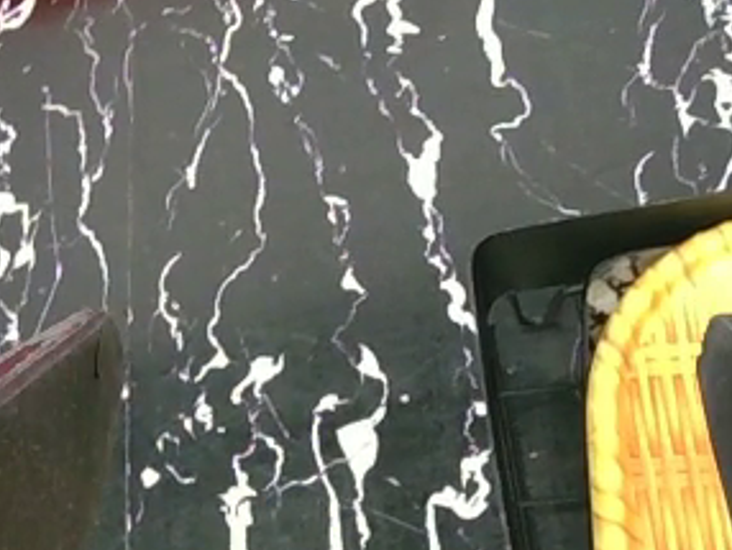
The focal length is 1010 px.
**Question:** Estimate the camera's range to the point at (x=19, y=72). In cm, please. No need to be exact. Say it as you would aloud.
**Answer:** Forty-seven centimetres

**Question:** Estimate the camera's range to the point at (x=172, y=290). In cm, please. No need to be exact. Say it as you would aloud.
**Answer:** Forty centimetres

**Question:** Let me know the depth of the point at (x=487, y=21). In cm, please. No need to be exact. Say it as you would aloud.
**Answer:** Forty-one centimetres

**Question:** the depth at the point at (x=592, y=111)? In cm, please. No need to be exact. Say it as you would aloud.
**Answer:** Thirty-eight centimetres

**Question:** Could you estimate how far the point at (x=67, y=149) is from the camera? In cm, please. No need to be exact. Say it as you would aloud.
**Answer:** Forty-five centimetres

**Question:** Please report the distance between the lens and the point at (x=579, y=451). In cm, please. No need to be exact. Say it as you would aloud.
**Answer:** Thirty-four centimetres

